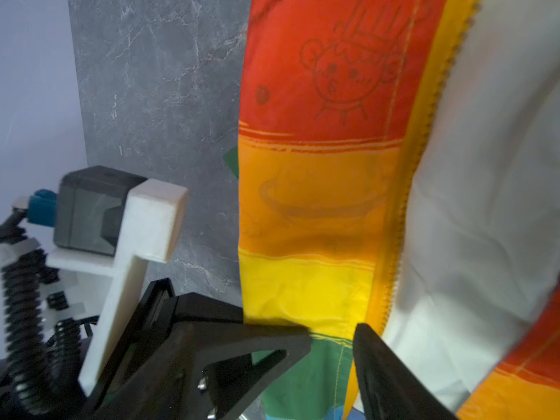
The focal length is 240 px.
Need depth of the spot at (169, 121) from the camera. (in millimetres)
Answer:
250 mm
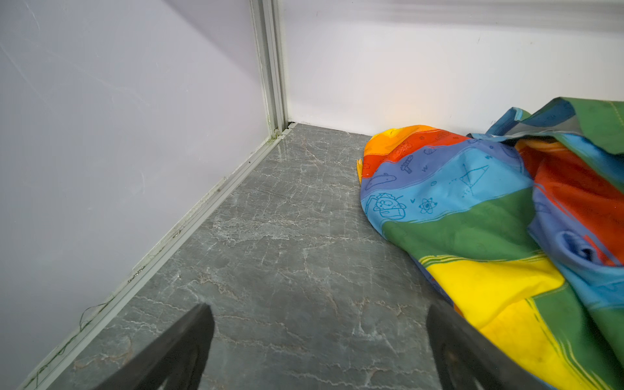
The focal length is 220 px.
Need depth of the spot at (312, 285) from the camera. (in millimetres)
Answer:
213 mm
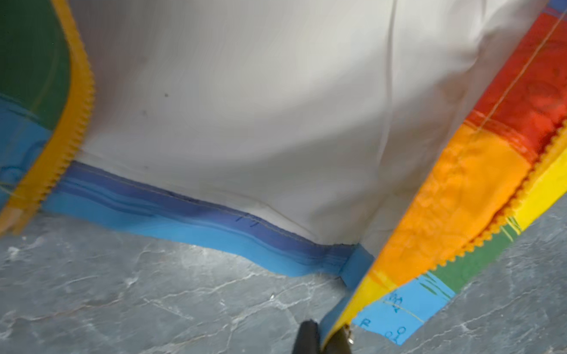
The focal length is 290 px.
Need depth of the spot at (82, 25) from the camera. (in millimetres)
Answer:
113 mm
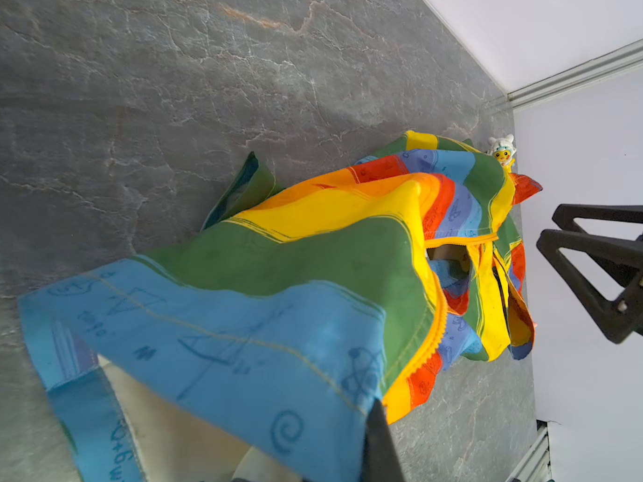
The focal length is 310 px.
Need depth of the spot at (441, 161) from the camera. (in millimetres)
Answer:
321 mm
